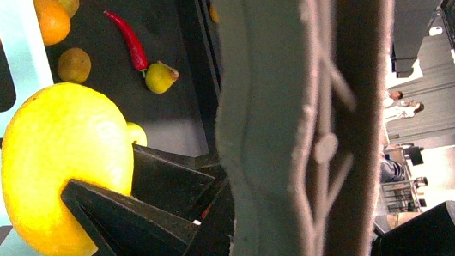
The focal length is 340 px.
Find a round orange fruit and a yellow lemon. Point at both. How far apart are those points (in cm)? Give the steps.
Round orange fruit: pixel (54, 22), depth ≈ 53.9 cm
Yellow lemon: pixel (68, 134), depth ≈ 12.7 cm
Offset across the image ≈ 25.1 cm
Depth offset = 53.9 - 12.7 = 41.2 cm
Total distance = sqrt(offset across the image^2 + depth offset^2) = sqrt(25.1^2 + 41.2^2) = 48.2 cm
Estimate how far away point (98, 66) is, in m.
0.68
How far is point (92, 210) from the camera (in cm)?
11.4
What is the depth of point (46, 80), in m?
0.20
